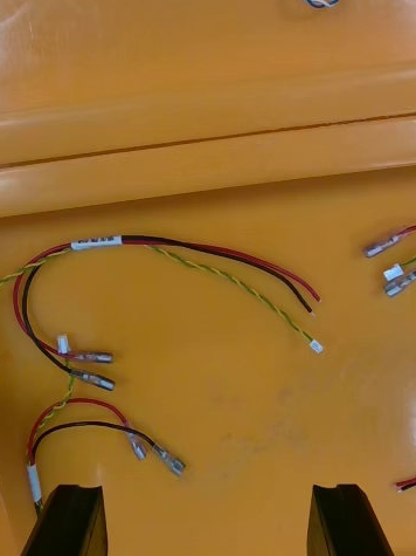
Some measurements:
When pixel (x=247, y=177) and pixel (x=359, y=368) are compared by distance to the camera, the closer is pixel (x=247, y=177).
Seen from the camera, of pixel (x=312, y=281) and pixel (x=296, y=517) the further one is pixel (x=296, y=517).
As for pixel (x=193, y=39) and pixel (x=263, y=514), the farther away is pixel (x=263, y=514).
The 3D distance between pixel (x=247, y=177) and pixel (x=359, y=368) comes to 13.7 cm.
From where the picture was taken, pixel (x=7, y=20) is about 18.8 cm away.
